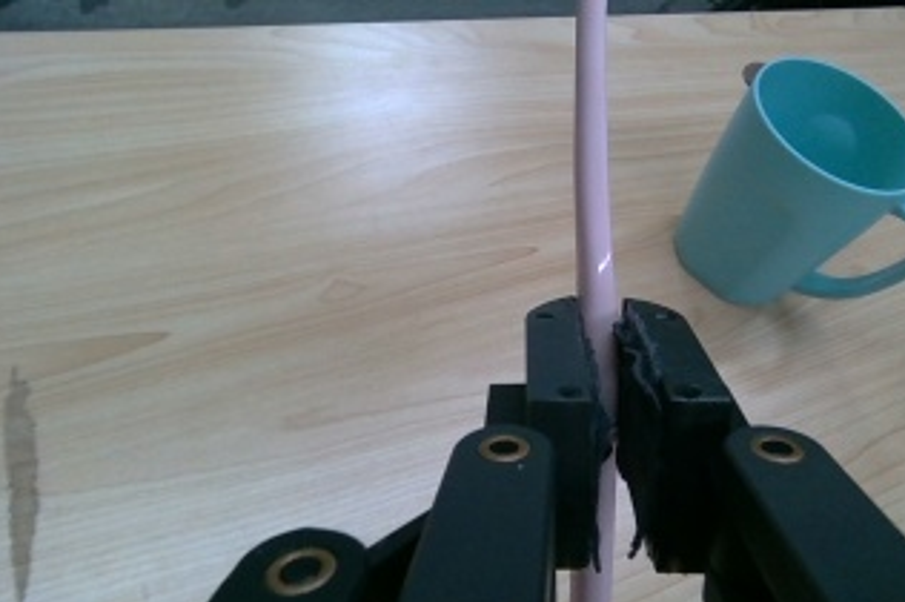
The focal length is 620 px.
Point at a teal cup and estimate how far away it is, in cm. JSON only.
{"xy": [763, 202], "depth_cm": 28.1}
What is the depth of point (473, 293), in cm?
30.3
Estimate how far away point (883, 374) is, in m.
0.348
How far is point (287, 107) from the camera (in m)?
0.332
